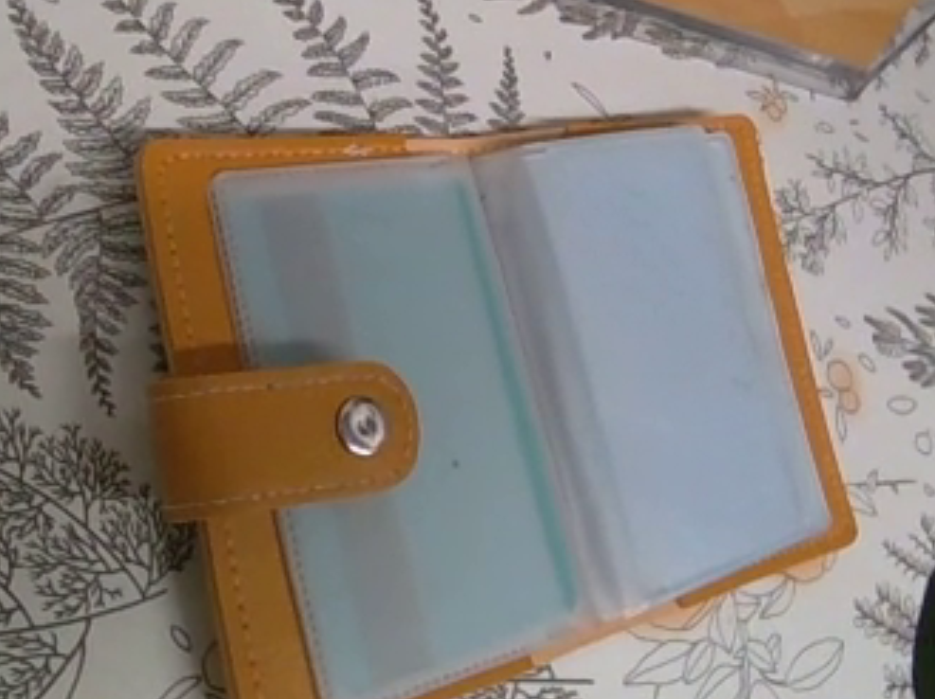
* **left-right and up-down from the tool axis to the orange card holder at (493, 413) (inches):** right 1; down 2
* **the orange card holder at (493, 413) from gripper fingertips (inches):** 5
